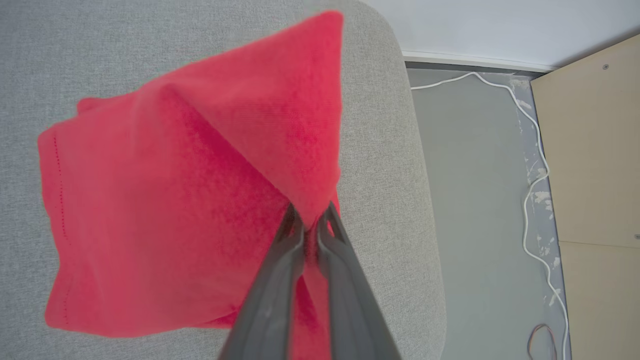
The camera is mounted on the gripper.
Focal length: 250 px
Distance (the floor at (480, 200), pixel (49, 239)) (millimeters) = 962
the floor at (480, 200) distance from viewpoint (millimeters) = 801
pixel (462, 217) range from camera (millimeters) = 778
